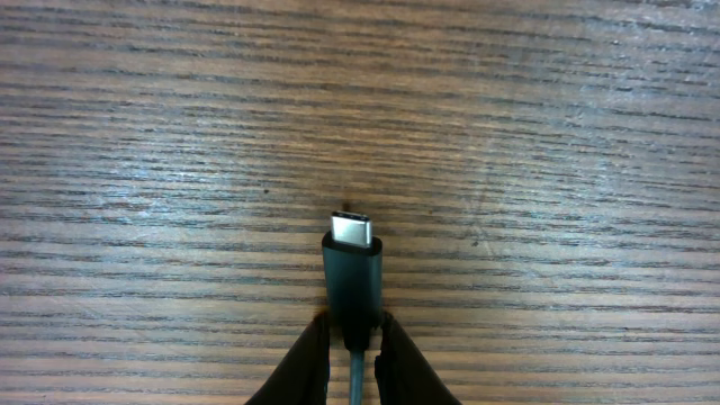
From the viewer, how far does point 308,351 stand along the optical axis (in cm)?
7.2

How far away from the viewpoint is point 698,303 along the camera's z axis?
0.301 ft

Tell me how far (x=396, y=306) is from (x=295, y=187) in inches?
1.61

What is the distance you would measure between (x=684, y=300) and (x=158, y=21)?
13.0 cm

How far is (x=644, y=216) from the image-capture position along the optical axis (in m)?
0.077

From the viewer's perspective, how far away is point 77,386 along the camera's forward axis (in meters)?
0.109

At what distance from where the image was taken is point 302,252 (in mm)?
81

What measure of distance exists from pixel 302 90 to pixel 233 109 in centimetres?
1.3

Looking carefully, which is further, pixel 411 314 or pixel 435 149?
pixel 411 314

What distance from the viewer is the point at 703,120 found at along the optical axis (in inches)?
2.57

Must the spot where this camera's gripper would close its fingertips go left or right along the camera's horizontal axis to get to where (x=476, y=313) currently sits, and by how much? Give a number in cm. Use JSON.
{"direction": "right", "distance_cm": 3.1}

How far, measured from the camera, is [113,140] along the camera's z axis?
6.6cm

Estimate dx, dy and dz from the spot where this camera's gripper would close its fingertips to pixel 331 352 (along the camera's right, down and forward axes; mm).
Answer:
(-7, 6, 4)

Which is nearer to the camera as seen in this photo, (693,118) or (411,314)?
(693,118)

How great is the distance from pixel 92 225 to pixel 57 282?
0.073ft

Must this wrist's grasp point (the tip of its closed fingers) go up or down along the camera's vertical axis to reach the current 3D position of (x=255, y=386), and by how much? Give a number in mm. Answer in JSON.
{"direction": "down", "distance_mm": 21}

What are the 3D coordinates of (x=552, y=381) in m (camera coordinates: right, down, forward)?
(0.060, 0.055, 0.110)

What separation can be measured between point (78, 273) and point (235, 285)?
3.6 cm

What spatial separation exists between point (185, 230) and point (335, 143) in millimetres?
38

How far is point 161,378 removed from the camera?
107mm

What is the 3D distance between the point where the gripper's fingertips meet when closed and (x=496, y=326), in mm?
37

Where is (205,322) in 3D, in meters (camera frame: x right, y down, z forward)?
(-0.039, 0.031, 0.093)

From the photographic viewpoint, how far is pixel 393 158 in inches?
2.70

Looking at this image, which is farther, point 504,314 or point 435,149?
point 504,314

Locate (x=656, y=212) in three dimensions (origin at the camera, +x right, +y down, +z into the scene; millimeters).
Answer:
(63, 2, 76)
